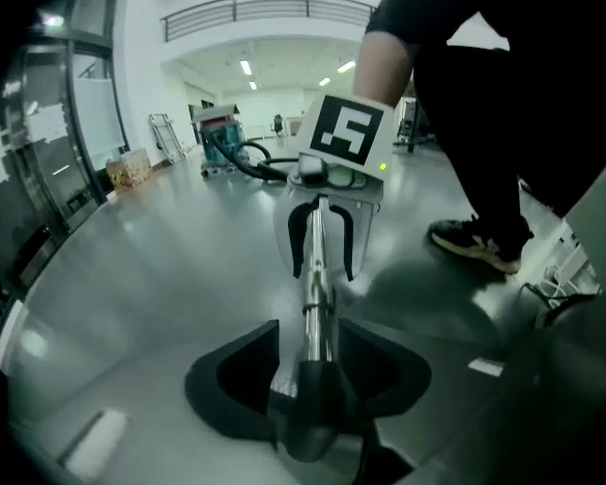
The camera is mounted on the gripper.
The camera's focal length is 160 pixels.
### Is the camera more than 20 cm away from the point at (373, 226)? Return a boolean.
true

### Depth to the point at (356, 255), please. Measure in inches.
6.7 in

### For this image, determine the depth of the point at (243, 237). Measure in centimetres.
41.8 cm

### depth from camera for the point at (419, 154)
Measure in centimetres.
138.1 cm

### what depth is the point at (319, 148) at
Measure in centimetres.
13.2 cm

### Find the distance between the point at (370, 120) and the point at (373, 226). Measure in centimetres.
35.9 cm

